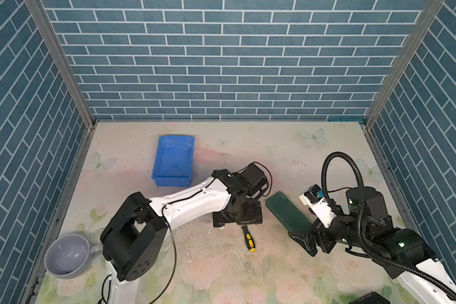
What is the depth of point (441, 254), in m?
0.883
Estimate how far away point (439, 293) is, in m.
0.466
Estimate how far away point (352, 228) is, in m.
0.614
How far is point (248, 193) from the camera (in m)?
0.741
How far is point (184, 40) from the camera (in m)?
0.982
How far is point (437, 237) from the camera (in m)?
0.897
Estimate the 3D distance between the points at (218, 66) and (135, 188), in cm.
53.4
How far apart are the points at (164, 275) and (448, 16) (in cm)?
111.4
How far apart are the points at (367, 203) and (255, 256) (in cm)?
42.4
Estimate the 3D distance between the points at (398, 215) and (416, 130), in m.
0.291
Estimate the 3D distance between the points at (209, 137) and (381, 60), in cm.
68.9
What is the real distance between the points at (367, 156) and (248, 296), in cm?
70.0
